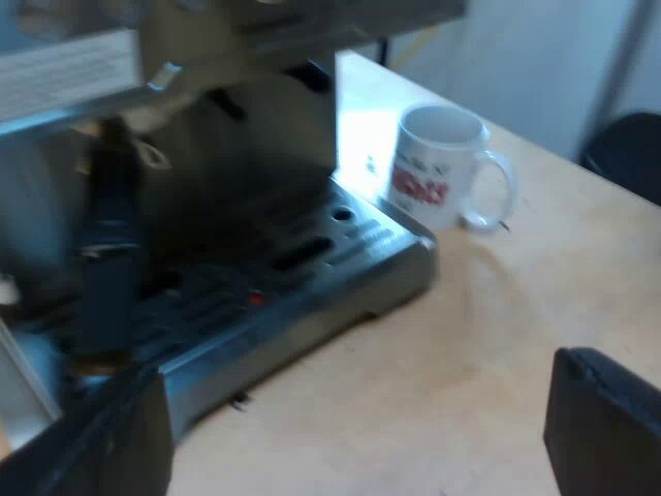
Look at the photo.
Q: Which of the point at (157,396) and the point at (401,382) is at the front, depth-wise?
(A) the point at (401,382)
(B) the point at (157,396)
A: B
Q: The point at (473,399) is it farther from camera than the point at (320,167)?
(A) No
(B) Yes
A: A
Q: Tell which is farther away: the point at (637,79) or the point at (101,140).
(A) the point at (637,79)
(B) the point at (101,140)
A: A
